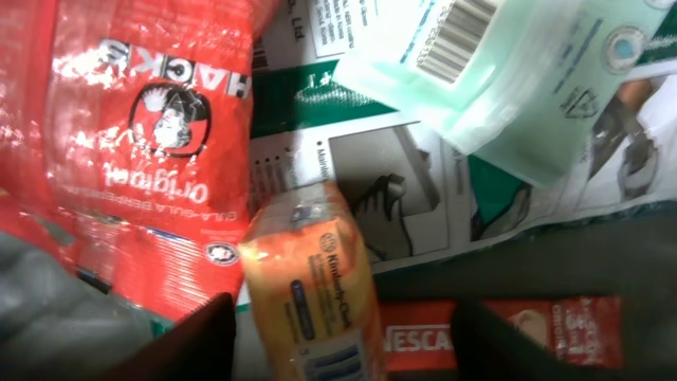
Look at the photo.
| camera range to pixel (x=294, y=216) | 7.6cm |
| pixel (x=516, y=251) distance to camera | 14.2cm |
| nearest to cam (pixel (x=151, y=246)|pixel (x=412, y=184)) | pixel (x=151, y=246) |
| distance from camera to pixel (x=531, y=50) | 9.2cm |
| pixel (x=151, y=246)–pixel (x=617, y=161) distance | 15.8cm |
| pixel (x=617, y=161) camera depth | 12.7cm |
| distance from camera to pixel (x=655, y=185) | 13.6cm |
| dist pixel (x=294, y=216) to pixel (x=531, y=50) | 7.7cm |
